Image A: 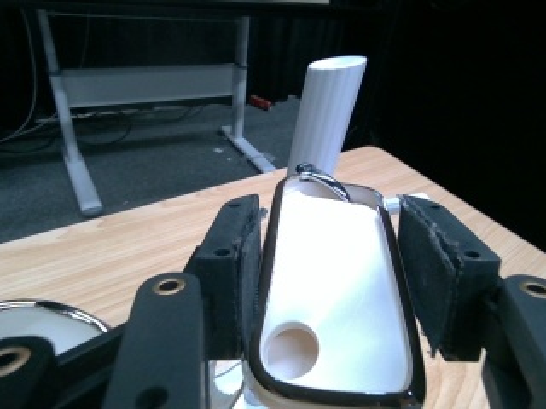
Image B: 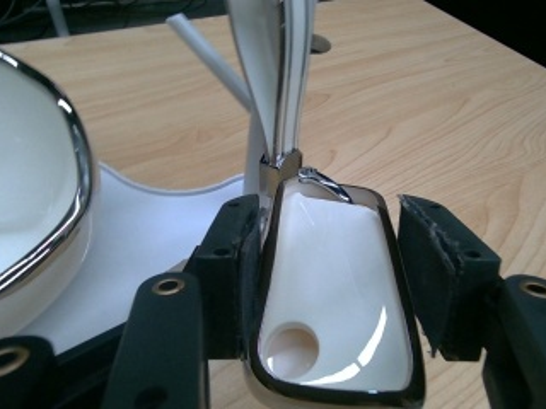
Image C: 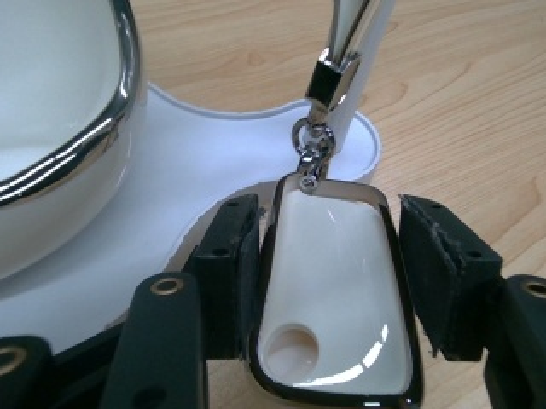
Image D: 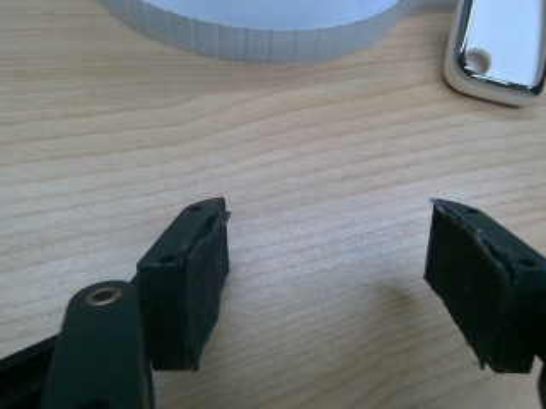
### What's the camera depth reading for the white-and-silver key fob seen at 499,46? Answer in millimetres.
152 millimeters

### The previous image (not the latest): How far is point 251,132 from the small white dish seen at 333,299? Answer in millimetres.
118 millimeters

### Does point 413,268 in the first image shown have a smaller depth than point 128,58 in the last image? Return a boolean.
True

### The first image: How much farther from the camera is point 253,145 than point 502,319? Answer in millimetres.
1787 millimeters

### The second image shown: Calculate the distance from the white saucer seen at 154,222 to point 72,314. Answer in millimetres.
60 millimeters

